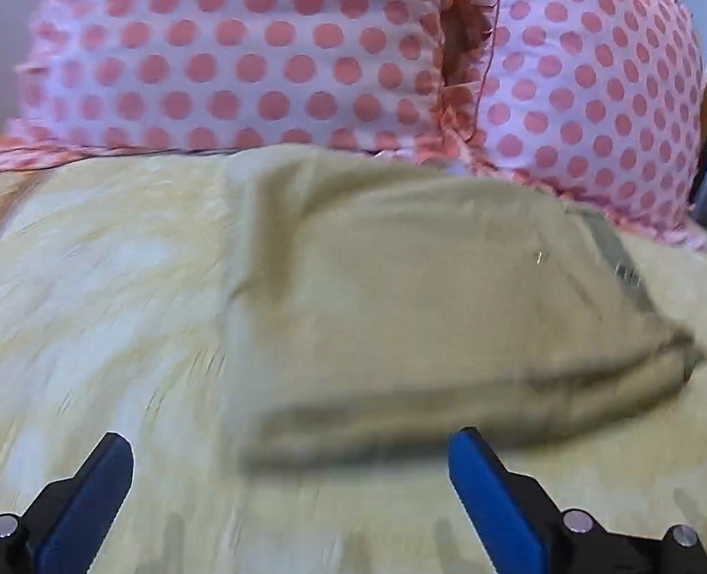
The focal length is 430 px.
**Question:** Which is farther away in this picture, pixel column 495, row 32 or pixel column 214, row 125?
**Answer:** pixel column 495, row 32

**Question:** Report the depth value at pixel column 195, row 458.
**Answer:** 5.0 inches

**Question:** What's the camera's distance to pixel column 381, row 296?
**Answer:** 8.3 inches

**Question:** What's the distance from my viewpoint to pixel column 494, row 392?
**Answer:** 7.0 inches

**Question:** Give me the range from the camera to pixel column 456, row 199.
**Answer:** 12.1 inches

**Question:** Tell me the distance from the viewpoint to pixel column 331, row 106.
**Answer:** 13.7 inches

